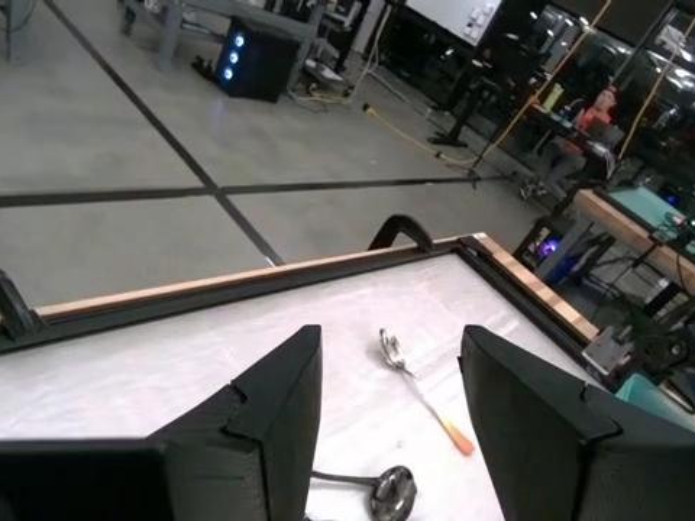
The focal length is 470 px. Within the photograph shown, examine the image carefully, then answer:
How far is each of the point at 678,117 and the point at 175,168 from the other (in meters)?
4.176

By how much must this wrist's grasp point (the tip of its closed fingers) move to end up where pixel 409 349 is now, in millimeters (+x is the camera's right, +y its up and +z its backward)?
(68, -94, -489)

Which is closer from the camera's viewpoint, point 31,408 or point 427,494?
point 31,408

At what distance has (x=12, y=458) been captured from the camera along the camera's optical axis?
3.5 centimetres

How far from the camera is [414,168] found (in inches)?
154.74

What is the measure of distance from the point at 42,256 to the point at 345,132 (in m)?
2.733

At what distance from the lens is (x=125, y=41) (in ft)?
11.080

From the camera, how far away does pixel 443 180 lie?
13.244 ft

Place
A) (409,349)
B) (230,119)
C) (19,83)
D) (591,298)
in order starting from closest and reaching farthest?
(409,349), (19,83), (591,298), (230,119)

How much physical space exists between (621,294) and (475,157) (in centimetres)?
247.3

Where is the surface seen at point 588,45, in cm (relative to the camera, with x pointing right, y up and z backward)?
(212.4, 189.3, -410.4)

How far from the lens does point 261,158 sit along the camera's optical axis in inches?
112.37

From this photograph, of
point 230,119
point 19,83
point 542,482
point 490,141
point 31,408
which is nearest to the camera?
point 542,482

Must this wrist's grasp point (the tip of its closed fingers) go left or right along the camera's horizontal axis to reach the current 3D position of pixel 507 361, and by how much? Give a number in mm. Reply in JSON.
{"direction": "right", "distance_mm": 18}

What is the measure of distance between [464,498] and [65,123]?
2468mm

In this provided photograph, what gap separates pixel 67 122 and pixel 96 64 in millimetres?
868

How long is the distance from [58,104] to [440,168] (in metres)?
2.983

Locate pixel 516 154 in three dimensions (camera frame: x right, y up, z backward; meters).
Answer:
(1.752, 1.104, -4.862)

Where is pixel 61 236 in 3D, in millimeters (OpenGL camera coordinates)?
(-1016, 85, -1662)

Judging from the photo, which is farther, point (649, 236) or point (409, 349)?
point (649, 236)

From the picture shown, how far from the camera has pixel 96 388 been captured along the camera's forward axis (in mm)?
378

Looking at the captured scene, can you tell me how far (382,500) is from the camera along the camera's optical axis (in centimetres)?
39.7

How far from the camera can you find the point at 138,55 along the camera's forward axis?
3.274m

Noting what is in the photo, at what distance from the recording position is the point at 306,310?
57.0 cm

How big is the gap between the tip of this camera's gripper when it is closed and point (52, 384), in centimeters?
35.9

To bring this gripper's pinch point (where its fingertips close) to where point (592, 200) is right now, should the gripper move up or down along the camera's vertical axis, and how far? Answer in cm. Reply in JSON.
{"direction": "up", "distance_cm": 27.0}

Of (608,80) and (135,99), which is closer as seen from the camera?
(135,99)
